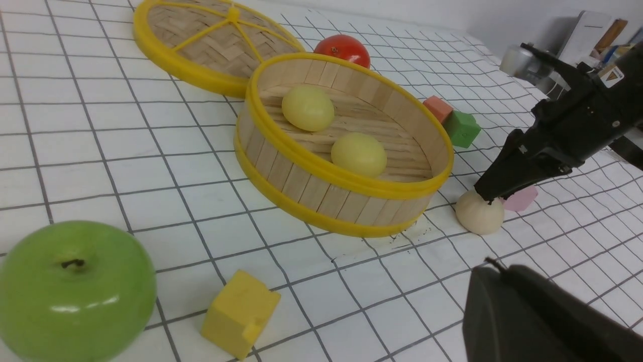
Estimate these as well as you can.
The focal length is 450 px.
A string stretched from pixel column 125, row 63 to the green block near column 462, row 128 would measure 417 millimeters.
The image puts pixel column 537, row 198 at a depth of 609 millimeters.
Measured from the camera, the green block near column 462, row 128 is 606 millimeters away.
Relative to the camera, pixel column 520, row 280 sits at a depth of 105 millimeters.
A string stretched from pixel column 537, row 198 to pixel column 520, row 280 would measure 558 millimeters.
